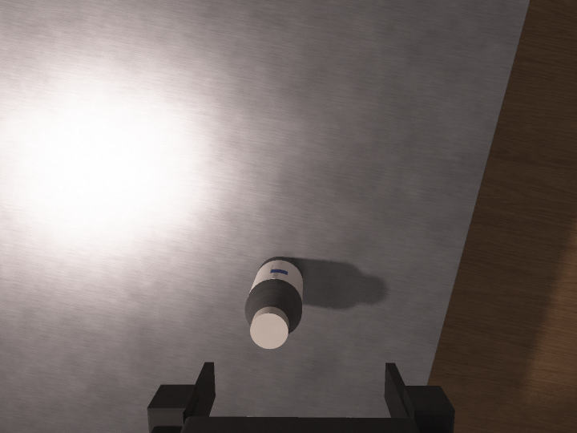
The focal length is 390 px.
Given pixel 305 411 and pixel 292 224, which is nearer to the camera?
pixel 292 224

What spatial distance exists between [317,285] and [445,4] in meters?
0.310

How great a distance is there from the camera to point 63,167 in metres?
0.417

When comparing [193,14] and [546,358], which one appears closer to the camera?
[193,14]

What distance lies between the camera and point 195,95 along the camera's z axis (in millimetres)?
398

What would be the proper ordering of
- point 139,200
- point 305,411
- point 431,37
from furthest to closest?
point 305,411 → point 139,200 → point 431,37

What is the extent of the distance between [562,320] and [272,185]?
105.0cm

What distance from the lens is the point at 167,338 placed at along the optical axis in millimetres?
446

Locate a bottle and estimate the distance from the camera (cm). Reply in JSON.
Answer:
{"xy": [275, 302], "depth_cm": 31.9}

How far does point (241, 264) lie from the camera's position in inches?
16.79

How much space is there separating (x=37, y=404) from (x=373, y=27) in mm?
574

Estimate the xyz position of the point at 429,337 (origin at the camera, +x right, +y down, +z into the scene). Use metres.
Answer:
(0.158, 0.136, 0.431)

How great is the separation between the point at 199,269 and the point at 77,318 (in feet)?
0.516

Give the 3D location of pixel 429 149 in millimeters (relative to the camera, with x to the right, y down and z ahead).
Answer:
(145, -69, 396)

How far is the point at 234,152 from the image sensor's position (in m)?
0.406

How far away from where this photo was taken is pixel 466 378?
1097 millimetres

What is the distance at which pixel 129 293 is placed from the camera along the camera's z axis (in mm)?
438

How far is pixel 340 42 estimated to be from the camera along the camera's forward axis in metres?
0.383
